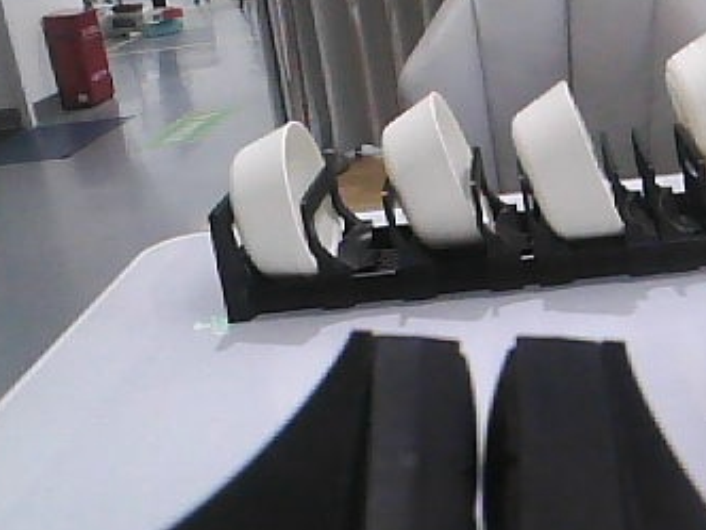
Query: Guess how far the point at (86, 497) is from the lens. A rough figure will do.
Result: 56 centimeters
Query: Estimate, in the real 3D scene, the distance from the point at (700, 47) to the point at (579, 318). A rough figure will do.
Result: 21 centimeters
Query: Check which of the point at (602, 84) and the point at (579, 318) is farther from the camera.
Result: the point at (602, 84)
Query: distance camera the point at (700, 47)
A rough figure will do.
Result: 68 centimeters
Query: Compare the depth of the point at (362, 362) and the point at (179, 475); which is closer to the camera?
Result: the point at (362, 362)
Query: I'd like the distance from the camera to the point at (69, 356). A rough figure will do.
Result: 74 centimeters
Query: How long would a straight line from the point at (86, 497) to the point at (179, 475) be? A rough figure will do.
Result: 5 centimeters
Query: What is the true 3D distance from the point at (69, 356) to the point at (602, 84)? A rough figure will do.
Result: 106 centimeters
